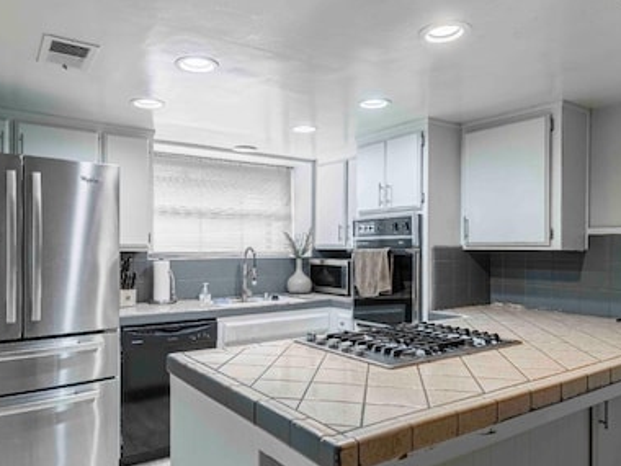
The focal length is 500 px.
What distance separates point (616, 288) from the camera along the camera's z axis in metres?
2.83

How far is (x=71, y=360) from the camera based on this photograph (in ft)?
8.16

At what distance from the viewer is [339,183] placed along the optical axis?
4231 millimetres

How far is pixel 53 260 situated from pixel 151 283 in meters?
1.23

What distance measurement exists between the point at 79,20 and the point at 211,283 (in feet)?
8.40

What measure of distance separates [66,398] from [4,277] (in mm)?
677

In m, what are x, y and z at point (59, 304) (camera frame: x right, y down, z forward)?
(-1.26, 0.36, 2.45)

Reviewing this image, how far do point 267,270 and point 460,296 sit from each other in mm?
1732

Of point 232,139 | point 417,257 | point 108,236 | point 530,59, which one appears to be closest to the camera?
point 530,59

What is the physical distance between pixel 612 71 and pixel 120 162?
2.70 metres

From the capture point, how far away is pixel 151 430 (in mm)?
2960

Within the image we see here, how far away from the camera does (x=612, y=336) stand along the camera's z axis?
2.28 m

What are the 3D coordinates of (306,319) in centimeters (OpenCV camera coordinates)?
(-4, 66, 378)

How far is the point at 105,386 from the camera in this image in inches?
102

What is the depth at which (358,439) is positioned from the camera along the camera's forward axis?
105 cm

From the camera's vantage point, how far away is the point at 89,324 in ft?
8.35

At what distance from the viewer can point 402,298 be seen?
3.20 metres

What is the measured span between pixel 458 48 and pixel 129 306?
8.27ft

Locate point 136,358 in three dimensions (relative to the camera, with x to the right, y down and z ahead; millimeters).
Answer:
(-1018, 736, 2868)

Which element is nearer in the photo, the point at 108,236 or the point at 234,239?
the point at 108,236

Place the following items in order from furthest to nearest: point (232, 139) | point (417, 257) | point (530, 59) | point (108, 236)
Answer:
point (232, 139)
point (417, 257)
point (108, 236)
point (530, 59)

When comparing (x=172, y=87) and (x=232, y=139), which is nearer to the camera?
(x=172, y=87)

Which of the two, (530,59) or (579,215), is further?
(579,215)
